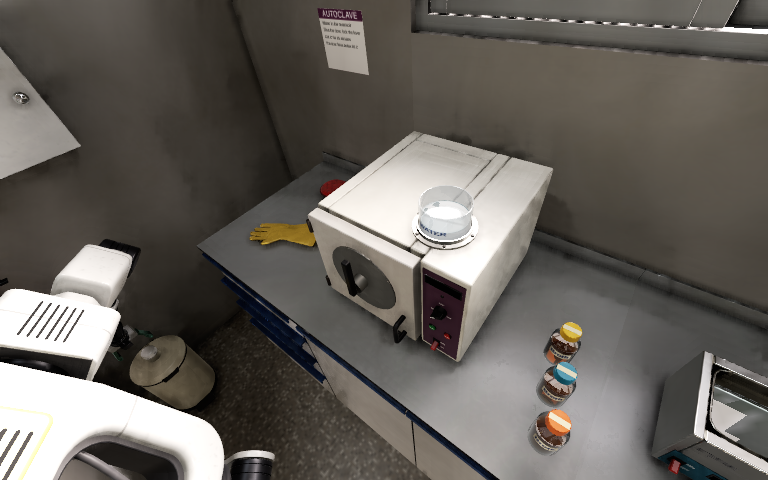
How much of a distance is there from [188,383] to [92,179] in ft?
3.356

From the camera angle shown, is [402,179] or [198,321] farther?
[198,321]

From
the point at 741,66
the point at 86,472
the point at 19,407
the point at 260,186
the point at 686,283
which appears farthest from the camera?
the point at 260,186

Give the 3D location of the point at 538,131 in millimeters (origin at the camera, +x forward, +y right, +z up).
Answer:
(955, 451, 317)

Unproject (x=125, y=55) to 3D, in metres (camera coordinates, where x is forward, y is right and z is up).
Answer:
(1.225, -0.969, 0.692)

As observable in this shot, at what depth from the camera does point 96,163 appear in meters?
1.280

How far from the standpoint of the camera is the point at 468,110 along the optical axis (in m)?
1.052

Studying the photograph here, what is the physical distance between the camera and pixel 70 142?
42.78 inches

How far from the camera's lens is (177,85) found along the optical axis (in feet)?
4.574

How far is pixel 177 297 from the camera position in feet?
5.820

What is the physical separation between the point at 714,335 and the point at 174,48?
208.9 centimetres

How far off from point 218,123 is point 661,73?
1674mm

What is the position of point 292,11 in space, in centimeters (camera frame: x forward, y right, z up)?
(125.5, -35.1, 87.7)

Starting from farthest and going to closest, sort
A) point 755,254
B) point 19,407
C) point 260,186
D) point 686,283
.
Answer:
1. point 260,186
2. point 686,283
3. point 755,254
4. point 19,407

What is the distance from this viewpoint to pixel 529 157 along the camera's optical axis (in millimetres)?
1020

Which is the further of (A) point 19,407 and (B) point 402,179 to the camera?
(B) point 402,179

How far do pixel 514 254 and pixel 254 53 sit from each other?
149.3cm

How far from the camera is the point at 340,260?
2.925 ft

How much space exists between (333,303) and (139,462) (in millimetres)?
581

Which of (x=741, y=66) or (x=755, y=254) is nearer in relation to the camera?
(x=741, y=66)

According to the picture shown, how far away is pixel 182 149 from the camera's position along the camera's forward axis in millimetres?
1507

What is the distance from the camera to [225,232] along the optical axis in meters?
1.377

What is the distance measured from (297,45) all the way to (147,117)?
2.261 feet
